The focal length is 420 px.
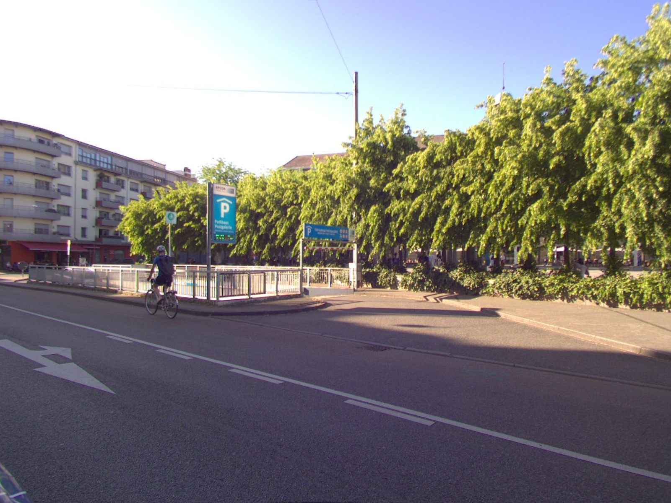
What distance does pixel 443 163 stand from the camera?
17901mm

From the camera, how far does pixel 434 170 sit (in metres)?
17.2

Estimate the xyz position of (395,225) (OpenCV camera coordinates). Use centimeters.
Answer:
(259, -110, 1836)

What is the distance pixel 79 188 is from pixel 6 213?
463 inches

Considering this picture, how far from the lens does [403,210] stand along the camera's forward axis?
17949 millimetres

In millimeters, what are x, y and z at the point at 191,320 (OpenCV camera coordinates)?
(-3854, 1793, 11065)

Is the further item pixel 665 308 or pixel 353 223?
pixel 353 223

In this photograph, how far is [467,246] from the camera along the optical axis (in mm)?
15683

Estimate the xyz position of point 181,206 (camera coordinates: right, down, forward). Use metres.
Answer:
(-12.25, -3.45, 32.75)

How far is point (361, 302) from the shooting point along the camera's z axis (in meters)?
15.5

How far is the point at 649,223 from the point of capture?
11.4 meters

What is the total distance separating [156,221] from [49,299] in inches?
714

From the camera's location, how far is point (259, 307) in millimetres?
13085

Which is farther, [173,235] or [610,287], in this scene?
[173,235]

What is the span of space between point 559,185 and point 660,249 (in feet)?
10.0

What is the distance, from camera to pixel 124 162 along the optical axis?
6849cm

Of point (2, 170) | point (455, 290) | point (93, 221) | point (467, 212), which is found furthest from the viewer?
point (93, 221)

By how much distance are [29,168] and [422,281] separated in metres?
54.7

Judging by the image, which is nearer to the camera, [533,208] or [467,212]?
[533,208]

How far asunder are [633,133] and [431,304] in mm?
7266

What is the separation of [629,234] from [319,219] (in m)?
14.3

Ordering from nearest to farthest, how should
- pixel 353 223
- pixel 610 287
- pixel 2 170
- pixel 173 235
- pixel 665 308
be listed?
pixel 665 308, pixel 610 287, pixel 353 223, pixel 173 235, pixel 2 170

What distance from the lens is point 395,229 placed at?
60.0ft
